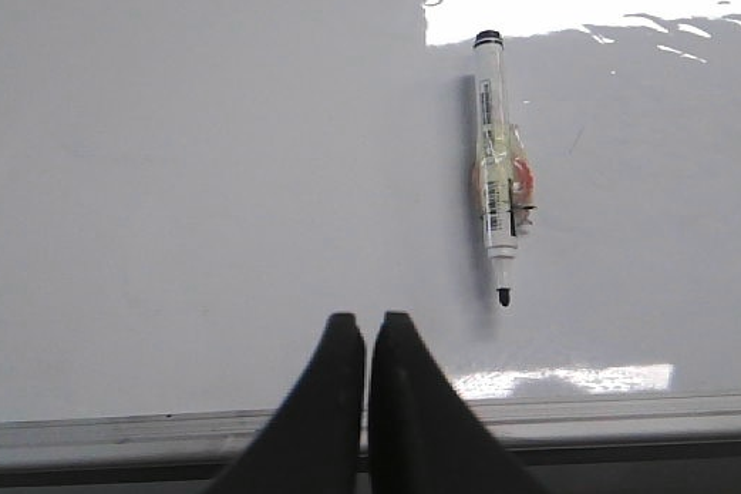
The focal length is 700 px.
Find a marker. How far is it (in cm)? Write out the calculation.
Pixel: (502, 177)
Endpoints: (480, 33), (515, 255)
Apparent size = √((515 - 480)² + (255 - 33)²) = 225 px
Actual size ≈ 11.4 cm
Depth = focal length · actual size / apparent size = 700 · 11.4 / 225 = 35.5 cm
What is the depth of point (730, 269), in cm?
33.6
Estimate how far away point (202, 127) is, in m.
0.364
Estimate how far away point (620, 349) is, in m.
0.325
